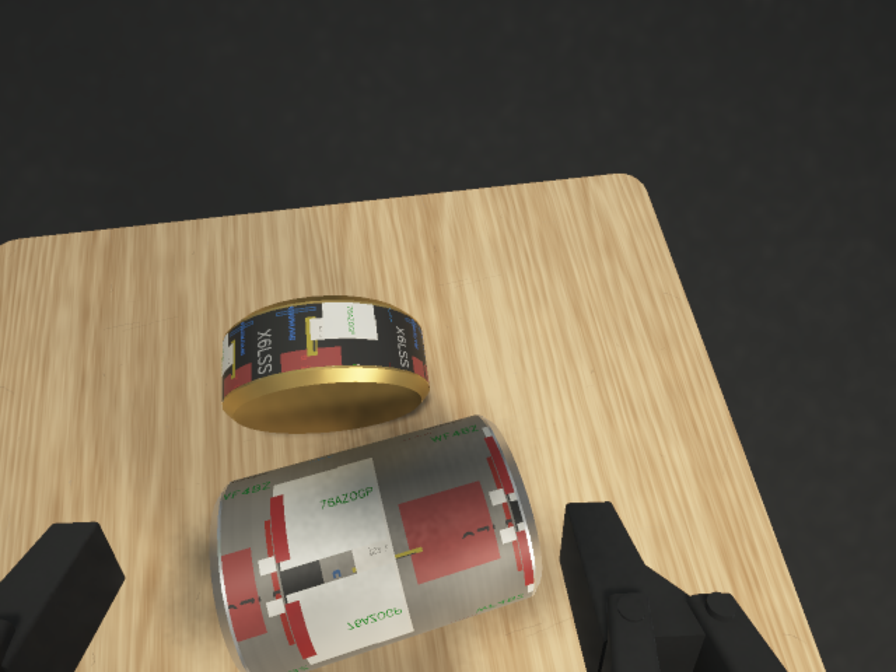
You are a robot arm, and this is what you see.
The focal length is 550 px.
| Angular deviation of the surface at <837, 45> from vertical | 90° |
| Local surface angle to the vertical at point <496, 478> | 80° |
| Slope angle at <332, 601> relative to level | 27° |
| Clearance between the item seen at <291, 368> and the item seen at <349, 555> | 0.012 m |
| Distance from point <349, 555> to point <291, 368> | 0.066 m |
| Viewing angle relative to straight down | 22° |
